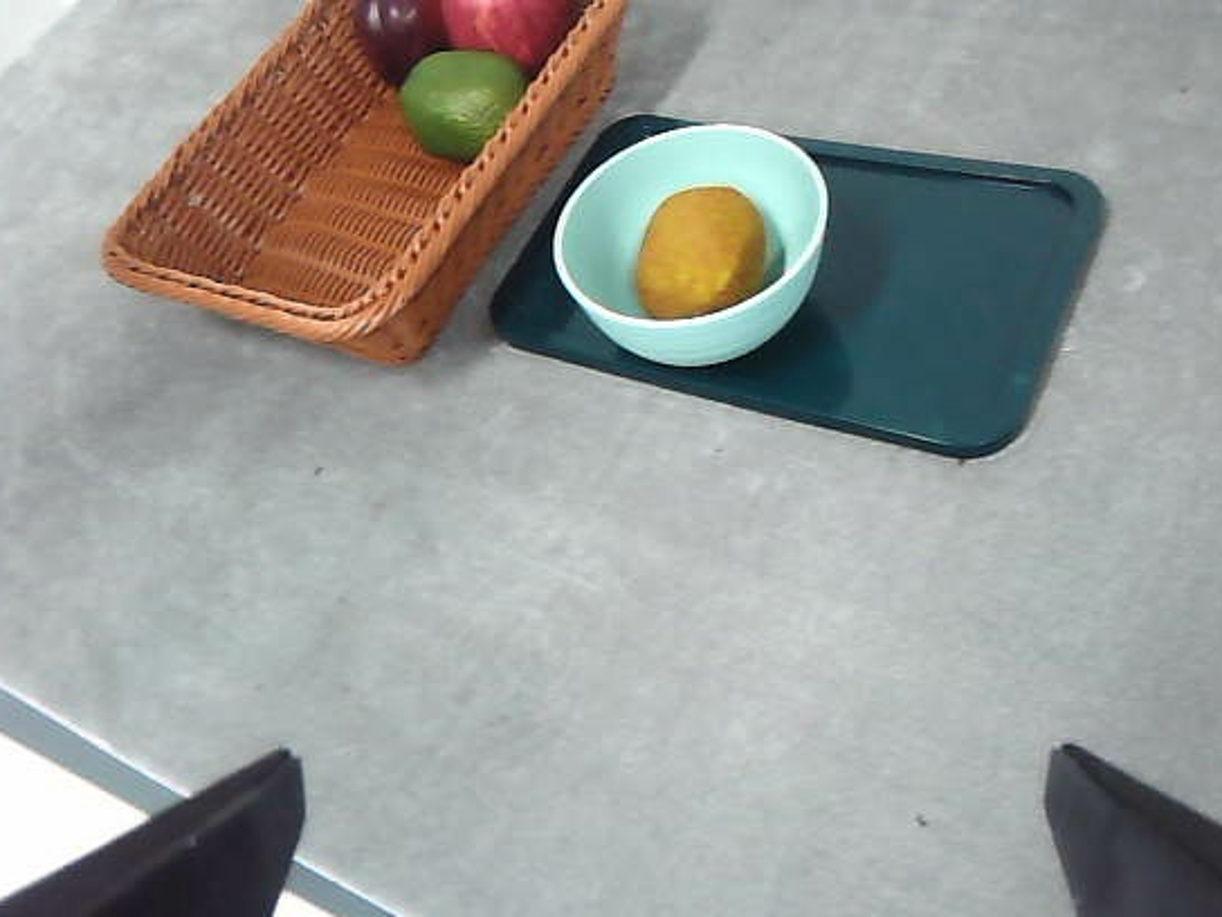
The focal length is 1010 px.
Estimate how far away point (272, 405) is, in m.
0.52
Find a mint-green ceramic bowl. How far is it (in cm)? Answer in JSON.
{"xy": [614, 270], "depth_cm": 47.8}
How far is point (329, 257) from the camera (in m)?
0.56
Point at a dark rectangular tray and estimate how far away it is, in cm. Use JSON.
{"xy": [949, 270], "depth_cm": 46.5}
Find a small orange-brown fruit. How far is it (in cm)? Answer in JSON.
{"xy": [701, 250], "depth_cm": 44.1}
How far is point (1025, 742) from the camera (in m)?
0.36
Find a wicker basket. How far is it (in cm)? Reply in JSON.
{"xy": [299, 203], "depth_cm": 58.4}
